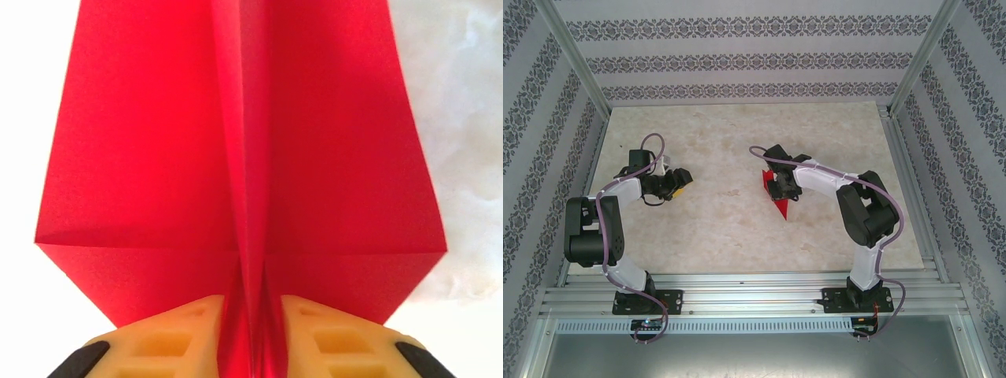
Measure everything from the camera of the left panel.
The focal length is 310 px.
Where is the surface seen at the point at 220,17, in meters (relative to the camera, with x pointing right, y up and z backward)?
(-0.008, 0.047, -0.082)

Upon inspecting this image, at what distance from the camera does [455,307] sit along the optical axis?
0.110 m

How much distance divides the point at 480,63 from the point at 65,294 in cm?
15.8

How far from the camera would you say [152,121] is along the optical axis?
91 mm

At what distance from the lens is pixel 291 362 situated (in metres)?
0.065

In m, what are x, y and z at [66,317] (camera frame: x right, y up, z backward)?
(-0.069, -0.047, -0.114)

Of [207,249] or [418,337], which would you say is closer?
[207,249]

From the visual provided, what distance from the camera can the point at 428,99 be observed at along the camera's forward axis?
95 millimetres

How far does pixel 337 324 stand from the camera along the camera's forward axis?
0.071 meters

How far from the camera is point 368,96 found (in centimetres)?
8.8

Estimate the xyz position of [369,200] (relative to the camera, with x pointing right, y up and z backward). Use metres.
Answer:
(0.035, -0.002, -0.090)

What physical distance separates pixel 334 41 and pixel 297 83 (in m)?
0.015

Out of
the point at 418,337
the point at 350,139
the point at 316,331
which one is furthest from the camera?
the point at 418,337

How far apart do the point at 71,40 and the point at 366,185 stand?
0.099 meters

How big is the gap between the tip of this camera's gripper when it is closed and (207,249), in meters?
0.023

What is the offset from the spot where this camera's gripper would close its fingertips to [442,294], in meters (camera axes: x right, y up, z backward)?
(0.067, -0.001, -0.015)

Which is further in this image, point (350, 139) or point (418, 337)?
point (418, 337)

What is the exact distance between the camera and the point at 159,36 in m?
0.088

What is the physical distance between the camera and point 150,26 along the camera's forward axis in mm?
87

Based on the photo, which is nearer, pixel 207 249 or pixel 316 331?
pixel 316 331

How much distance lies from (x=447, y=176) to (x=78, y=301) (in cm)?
13.6

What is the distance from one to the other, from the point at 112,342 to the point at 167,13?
0.279ft

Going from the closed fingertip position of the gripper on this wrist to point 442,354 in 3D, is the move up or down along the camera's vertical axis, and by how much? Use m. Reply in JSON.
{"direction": "down", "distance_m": 0.025}

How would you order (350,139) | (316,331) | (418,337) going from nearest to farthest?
1. (316,331)
2. (350,139)
3. (418,337)

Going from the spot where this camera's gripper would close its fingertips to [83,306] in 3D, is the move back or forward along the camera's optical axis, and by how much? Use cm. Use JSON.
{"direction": "forward", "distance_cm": 2.0}

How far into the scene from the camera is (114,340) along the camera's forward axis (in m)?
0.064
